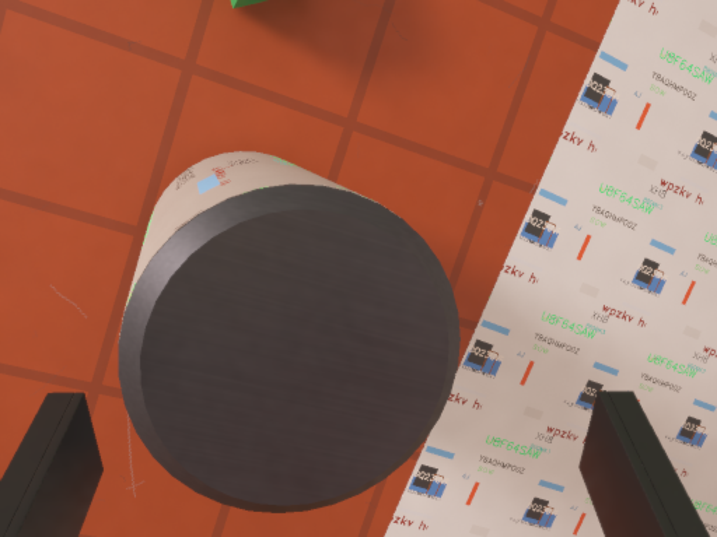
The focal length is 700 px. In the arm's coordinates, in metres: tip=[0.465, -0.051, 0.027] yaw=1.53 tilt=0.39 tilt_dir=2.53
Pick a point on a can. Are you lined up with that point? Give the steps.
Can: pixel (283, 336)
Where the gripper would land: (312, 371)
Offset right in the image: about -0.005 m
Offset up in the image: about 0.008 m
Image right, in the arm's axes = (cos(yaw), sin(yaw)) = (cos(1.53), sin(1.53)) = (0.041, 0.999)
Image up, in the arm's axes = (-sin(yaw), cos(yaw)) = (-0.999, 0.041)
Move = offset right * image right + offset up * image up = -0.005 * (0.041, 0.999) + 0.008 * (-0.999, 0.041) = (-0.008, -0.005) m
Goal = tip + move = (0.465, -0.051) + (-0.008, -0.005) = (0.457, -0.056) m
Distance to move = sqrt((-0.008)^2 + (-0.005)^2) = 0.009 m
Lined up (within 0.02 m)? 0.009 < 0.02, so yes
